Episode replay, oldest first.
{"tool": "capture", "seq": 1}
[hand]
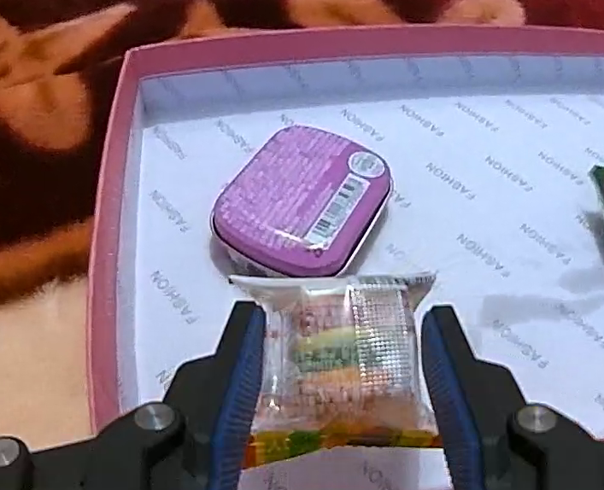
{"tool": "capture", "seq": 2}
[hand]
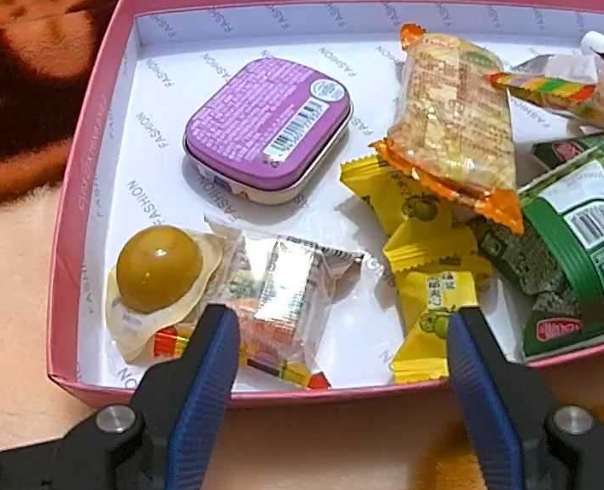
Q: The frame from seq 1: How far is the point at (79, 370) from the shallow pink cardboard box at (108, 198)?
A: ~5.6 centimeters
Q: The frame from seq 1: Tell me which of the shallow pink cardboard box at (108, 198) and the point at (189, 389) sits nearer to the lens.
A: the point at (189, 389)
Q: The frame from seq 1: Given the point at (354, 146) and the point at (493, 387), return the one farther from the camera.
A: the point at (354, 146)
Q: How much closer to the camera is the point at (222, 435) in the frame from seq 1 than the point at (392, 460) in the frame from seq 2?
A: 5.8 centimeters
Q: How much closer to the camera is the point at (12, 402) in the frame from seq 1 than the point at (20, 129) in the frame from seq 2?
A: 5.9 centimeters
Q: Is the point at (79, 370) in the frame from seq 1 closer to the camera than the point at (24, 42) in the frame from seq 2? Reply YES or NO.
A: YES
